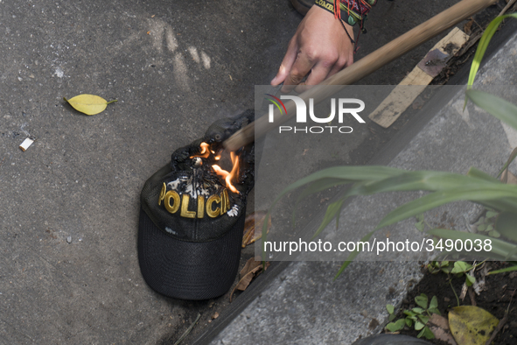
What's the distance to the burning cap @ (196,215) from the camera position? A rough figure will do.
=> 32 inches
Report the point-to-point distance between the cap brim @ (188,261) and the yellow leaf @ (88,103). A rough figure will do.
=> 13 inches
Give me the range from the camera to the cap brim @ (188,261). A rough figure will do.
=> 33 inches
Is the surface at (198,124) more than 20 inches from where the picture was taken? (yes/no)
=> yes
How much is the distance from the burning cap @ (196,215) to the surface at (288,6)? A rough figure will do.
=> 18 inches
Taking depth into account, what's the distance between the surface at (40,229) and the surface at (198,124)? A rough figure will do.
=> 12 inches
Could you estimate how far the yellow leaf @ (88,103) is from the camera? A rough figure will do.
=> 36 inches
